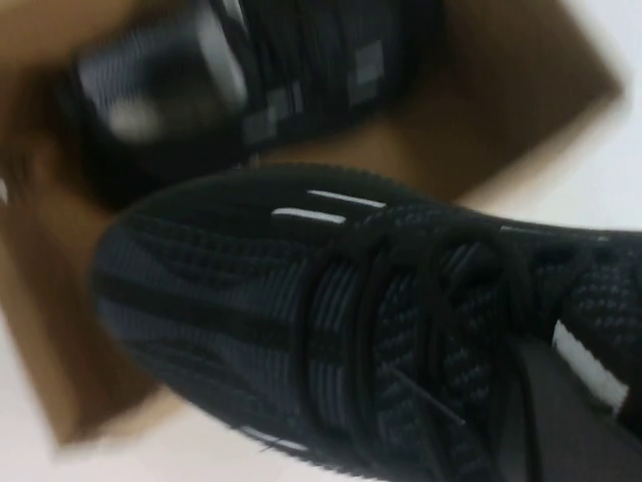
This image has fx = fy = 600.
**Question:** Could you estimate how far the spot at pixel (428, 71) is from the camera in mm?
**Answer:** 420

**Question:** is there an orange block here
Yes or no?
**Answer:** no

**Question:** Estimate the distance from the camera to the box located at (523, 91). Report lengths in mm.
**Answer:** 366

